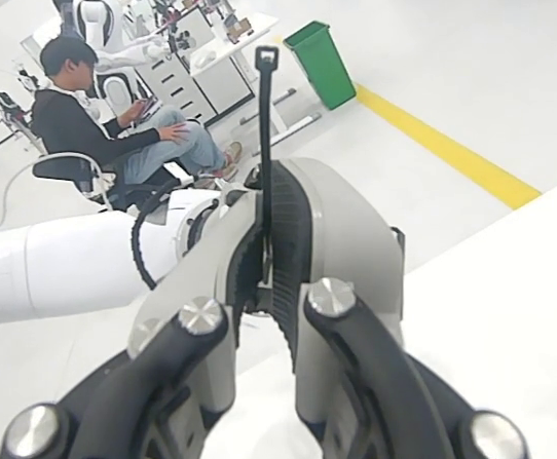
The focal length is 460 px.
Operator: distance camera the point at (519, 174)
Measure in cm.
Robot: 153.8 cm
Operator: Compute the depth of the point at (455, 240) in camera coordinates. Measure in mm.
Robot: 1461 mm
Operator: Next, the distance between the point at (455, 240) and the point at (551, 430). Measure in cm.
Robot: 117.6 cm
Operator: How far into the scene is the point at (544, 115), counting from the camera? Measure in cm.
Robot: 169.4 cm
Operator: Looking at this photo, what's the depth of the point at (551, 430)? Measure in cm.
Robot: 34.7 cm
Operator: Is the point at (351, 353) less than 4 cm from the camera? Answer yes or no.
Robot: no
